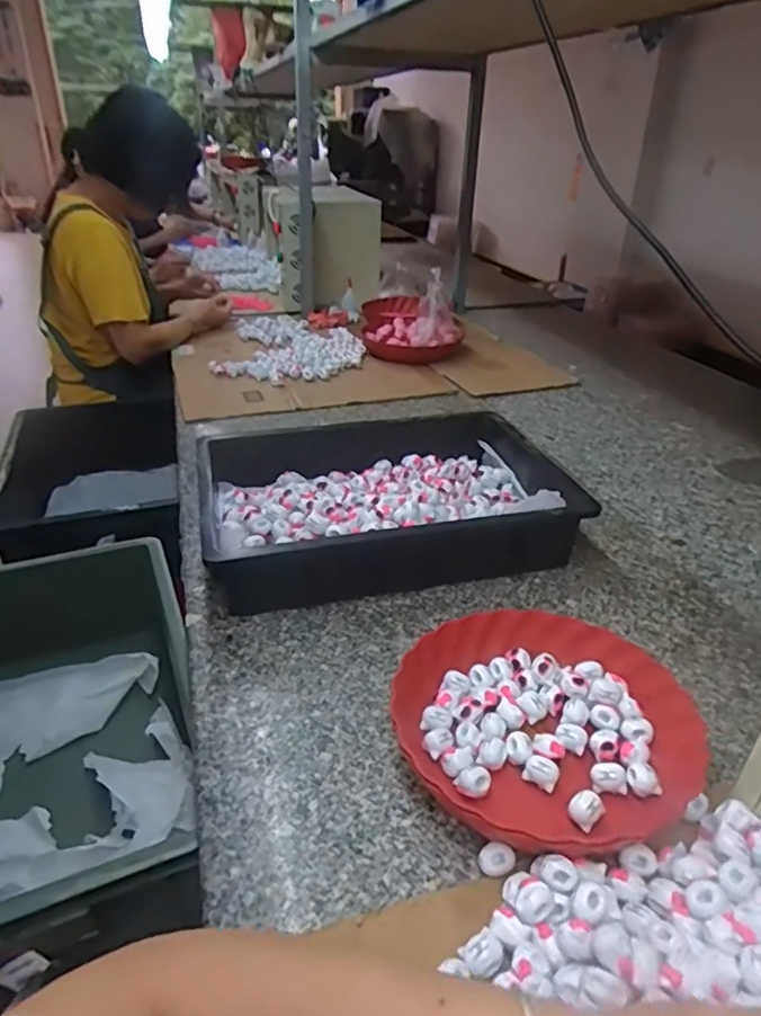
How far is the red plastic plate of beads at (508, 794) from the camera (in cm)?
55.0
